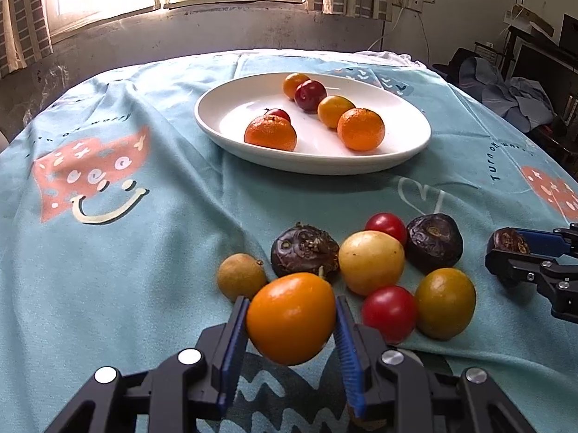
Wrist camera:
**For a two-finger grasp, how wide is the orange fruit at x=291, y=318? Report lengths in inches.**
1.4 inches

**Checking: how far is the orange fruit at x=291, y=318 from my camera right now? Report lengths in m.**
0.097 meters

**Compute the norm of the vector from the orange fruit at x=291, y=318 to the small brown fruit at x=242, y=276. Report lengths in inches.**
2.3 inches

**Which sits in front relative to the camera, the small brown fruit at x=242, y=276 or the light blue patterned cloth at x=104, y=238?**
the small brown fruit

